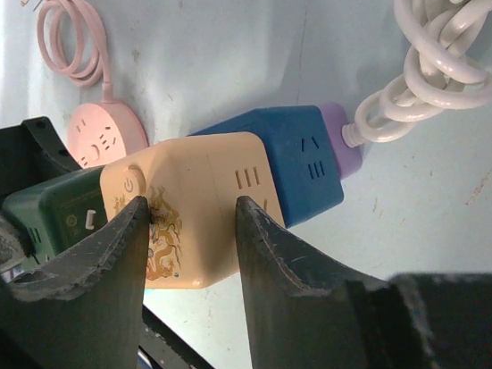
<question>To drag the pink round socket away from the centre of the photo, which way should it be pulled, left or right?</question>
<answer>left</answer>
<question>Suppose the image were accidentally flipped top-to-bottom. On which side of centre would the pink round socket then be, left or right?</question>
<answer>left</answer>
<question>Which of the pink round socket or the plug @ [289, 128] could the wrist camera touch with a longer straight move?</question>
<answer>the pink round socket</answer>
<question>If a rail moved the gripper sideways until it reached the plug, would it carry the gripper left or right in the camera image?</question>
<answer>right</answer>
